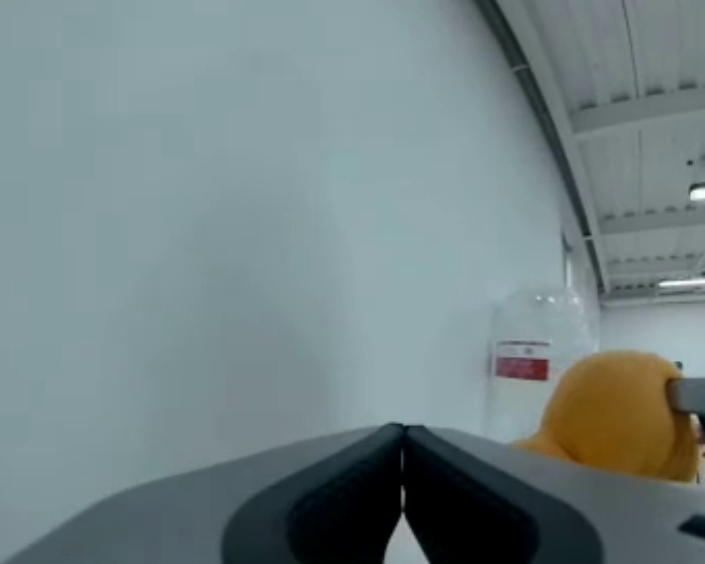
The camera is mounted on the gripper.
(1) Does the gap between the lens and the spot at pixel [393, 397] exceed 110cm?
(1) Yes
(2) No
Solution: 2
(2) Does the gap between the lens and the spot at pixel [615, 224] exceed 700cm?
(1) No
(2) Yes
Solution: 1
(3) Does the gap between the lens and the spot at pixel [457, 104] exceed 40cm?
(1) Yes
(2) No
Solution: 1
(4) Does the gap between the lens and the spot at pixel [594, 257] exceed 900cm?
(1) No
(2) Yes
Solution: 1
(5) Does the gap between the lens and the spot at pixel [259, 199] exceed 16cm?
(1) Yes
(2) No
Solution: 1
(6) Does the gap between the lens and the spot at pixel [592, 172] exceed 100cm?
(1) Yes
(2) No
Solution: 1
